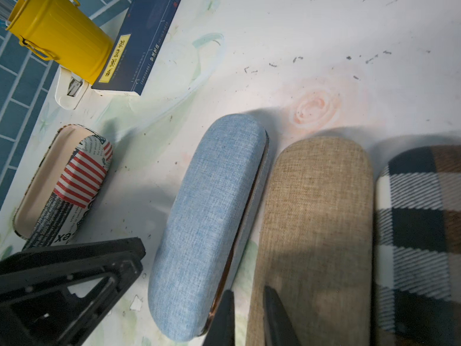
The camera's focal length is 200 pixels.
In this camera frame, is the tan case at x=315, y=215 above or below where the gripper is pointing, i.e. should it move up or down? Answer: In the camera picture, the vertical way to aim at the tan case at x=315, y=215 is up.
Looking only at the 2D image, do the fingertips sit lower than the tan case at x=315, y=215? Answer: Yes.
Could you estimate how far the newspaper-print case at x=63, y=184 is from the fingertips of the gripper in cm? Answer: Measured from the fingertips, the newspaper-print case at x=63, y=184 is 24.2 cm away.
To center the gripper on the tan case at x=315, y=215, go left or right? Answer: To reach the tan case at x=315, y=215, the hand has to go right.
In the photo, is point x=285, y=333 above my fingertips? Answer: No.
